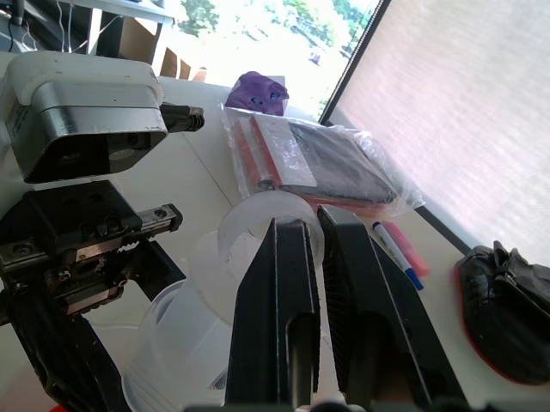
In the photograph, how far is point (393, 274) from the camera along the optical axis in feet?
0.224

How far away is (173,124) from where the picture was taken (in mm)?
152

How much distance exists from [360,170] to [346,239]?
1.539ft

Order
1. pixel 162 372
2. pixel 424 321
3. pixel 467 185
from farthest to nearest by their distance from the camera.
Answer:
1. pixel 467 185
2. pixel 162 372
3. pixel 424 321

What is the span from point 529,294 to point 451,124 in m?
0.418

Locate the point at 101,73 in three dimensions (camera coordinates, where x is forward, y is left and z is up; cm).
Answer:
(11.0, 5.5, 4.3)

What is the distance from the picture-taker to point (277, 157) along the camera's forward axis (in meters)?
0.448

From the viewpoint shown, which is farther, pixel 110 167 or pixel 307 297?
pixel 110 167

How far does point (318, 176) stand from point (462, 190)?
41.7 centimetres

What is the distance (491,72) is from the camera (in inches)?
25.24

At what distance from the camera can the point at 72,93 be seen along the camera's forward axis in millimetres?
102

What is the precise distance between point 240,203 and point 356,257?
1.89 inches

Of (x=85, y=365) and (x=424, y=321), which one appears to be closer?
(x=424, y=321)

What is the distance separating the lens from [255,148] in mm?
463

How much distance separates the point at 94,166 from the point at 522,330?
1.580 ft

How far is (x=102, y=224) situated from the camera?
5.38 inches

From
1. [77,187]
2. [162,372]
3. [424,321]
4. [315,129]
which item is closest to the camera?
[424,321]

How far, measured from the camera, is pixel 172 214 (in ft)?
0.551

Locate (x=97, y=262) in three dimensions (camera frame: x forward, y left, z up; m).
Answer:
(0.145, 0.075, -0.025)

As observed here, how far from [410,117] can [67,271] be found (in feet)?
2.609

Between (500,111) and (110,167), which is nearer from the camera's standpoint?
(110,167)

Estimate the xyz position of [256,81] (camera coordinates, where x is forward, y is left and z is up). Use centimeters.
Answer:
(58.6, 2.4, 21.5)

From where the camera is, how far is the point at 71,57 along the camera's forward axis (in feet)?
0.346
